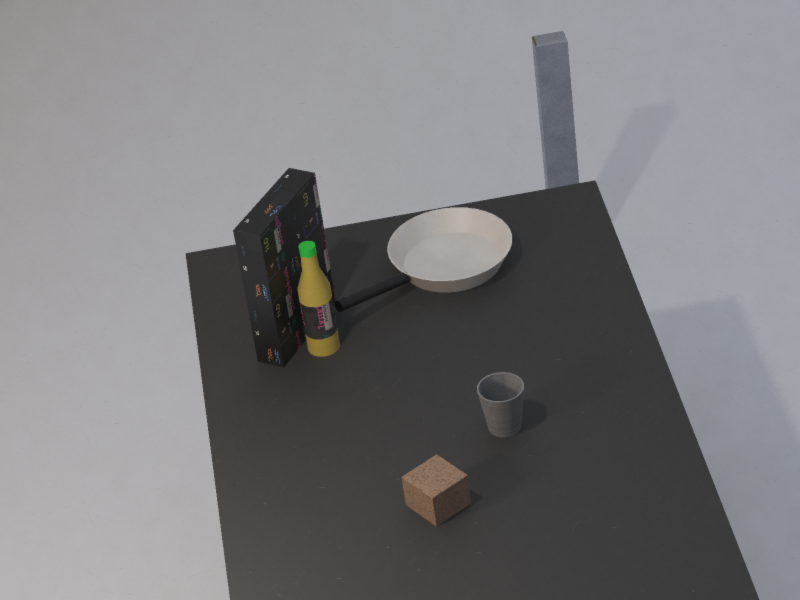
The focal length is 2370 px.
What's the range from the camera to the box at (436, 490), in centimeters? Digits only.
394
From where this photo was taken, how far away is the bottle at (316, 304), in centimeters? Digits only.
430
In this picture, how far from the camera is the cup at (502, 402), in centimeters? Digits only.
407
What is the depth value of the pan at (442, 253), in centimeters? Digits only.
458
what depth is the point at (436, 494) at
In centimeters, please. Digits only.
393
If you measured straight from the bottle at (316, 304) to the pan at (442, 253) with a ruler, what would you get, in centimeters? Digits only.
38
